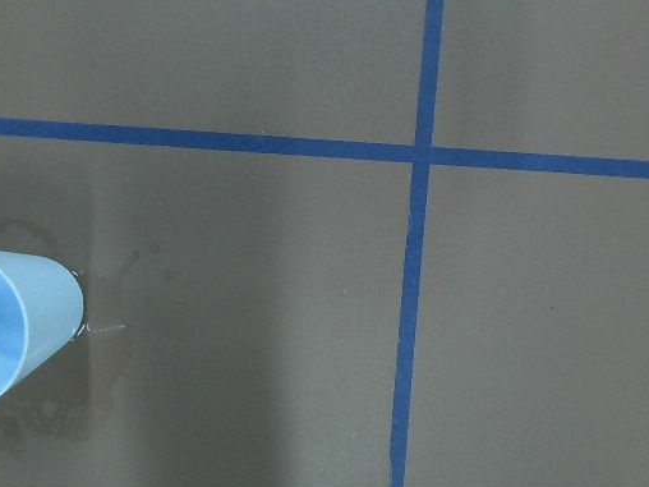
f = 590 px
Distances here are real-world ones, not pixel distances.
Prompt: How distant is pixel (133, 455) from pixel (304, 134)? Roughly is fine.
Response: 22 centimeters

Prompt: Is pixel (304, 134) out past 20 centimeters from the camera?
Response: yes

Prompt: Next, the distance between pixel (0, 366) and pixel (501, 315). Roughly is fine.
Response: 29 centimeters

Prompt: In this picture, how far from the camera is pixel (341, 10)? Roughly is fine.
Response: 34 centimeters

Prompt: Guess how far pixel (203, 428) is from the lens. Roughly is fine.
Response: 35 centimeters

